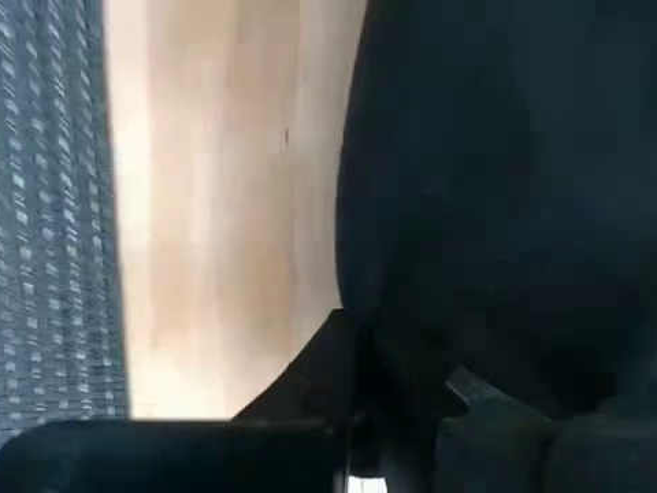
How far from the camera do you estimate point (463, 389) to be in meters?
0.067

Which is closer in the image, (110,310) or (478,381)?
(478,381)

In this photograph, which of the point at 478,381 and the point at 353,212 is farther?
the point at 353,212

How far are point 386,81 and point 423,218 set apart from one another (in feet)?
0.137

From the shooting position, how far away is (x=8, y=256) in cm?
12.7

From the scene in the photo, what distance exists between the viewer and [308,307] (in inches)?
5.49

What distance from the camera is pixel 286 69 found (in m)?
0.131

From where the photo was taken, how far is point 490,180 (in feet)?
0.458

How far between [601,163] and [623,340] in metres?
0.058

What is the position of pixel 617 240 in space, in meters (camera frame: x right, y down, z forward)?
(0.093, -0.002, 0.146)

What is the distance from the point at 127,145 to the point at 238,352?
7.0 cm

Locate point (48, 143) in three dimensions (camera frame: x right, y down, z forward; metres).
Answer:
(-0.081, -0.030, 0.125)

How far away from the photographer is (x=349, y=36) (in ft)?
0.434

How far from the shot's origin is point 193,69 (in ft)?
0.419

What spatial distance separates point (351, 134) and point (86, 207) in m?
0.080

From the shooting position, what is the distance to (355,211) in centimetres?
13.1

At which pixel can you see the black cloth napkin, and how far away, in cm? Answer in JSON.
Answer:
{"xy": [530, 193], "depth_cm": 14.2}
